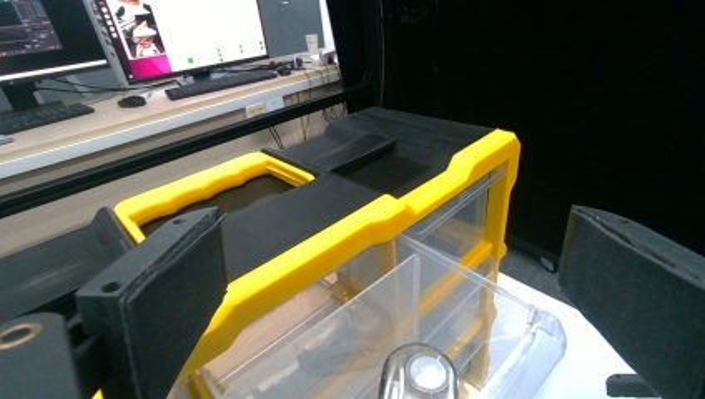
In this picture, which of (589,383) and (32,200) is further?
(32,200)

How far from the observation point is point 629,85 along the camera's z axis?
37.37 inches

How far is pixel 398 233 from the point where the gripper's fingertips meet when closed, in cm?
8.7

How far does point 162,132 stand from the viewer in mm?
1194

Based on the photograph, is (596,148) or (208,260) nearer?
(208,260)

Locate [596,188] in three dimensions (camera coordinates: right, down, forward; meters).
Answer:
(0.790, -0.032, 1.151)

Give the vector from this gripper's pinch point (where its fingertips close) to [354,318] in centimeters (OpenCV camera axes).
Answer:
(-0.9, 5.3, 6.7)

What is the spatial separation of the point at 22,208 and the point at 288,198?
921 millimetres

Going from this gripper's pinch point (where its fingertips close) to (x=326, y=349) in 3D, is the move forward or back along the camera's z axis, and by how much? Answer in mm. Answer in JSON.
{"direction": "forward", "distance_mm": 62}

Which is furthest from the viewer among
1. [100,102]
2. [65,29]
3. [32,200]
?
[100,102]

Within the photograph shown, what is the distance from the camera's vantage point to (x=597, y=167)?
1.113 metres

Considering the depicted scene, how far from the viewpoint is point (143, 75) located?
1426mm

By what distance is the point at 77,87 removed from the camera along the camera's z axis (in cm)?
141.4

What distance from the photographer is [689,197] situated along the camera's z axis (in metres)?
0.986

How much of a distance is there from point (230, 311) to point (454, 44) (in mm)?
1339

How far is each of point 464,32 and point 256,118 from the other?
76.1cm

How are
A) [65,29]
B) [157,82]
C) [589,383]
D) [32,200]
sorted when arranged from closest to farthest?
[589,383] → [32,200] → [65,29] → [157,82]

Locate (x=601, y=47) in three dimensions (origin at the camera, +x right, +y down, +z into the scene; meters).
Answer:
(0.668, -0.405, 0.953)

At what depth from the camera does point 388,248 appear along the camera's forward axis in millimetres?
216

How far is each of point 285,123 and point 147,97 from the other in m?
0.540

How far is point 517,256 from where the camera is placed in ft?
5.030

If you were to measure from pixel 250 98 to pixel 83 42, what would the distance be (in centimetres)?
62.9

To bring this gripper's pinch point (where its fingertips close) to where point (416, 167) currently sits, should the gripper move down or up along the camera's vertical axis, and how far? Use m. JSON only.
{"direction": "up", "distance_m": 0.028}

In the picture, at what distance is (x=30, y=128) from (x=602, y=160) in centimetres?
182.8

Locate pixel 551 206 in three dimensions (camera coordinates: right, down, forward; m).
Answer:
(0.721, 0.030, 1.290)

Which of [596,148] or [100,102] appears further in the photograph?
[100,102]

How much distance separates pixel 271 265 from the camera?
15.9 centimetres
